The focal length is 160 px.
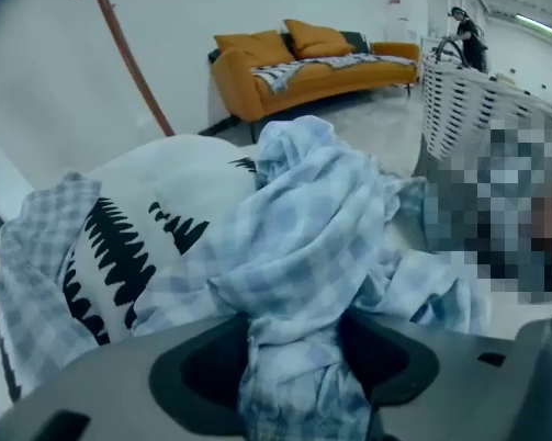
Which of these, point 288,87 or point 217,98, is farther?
point 217,98

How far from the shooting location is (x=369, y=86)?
2.998 ft

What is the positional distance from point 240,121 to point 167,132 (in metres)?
1.05

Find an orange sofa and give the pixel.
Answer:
[314,77]

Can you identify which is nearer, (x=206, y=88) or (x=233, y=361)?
(x=233, y=361)

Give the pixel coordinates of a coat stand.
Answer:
[121,49]

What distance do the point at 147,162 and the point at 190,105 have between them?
1260 mm

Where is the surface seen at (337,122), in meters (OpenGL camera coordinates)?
(0.377, 0.632, -0.942)

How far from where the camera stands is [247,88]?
2.356ft

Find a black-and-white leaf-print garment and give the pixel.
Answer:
(112,246)

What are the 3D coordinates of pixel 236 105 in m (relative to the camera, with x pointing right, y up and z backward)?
(-0.243, 0.683, -0.894)

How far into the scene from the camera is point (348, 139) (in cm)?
78.7

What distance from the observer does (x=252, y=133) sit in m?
0.94

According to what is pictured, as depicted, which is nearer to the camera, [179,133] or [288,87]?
[288,87]

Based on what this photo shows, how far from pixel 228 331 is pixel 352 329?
59mm

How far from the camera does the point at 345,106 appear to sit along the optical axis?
1.10 metres

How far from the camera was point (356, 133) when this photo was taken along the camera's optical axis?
0.82m

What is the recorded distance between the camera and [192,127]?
1.24 metres

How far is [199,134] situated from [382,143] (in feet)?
4.44

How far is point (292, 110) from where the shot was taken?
124.6 centimetres

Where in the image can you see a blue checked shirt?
(308, 225)
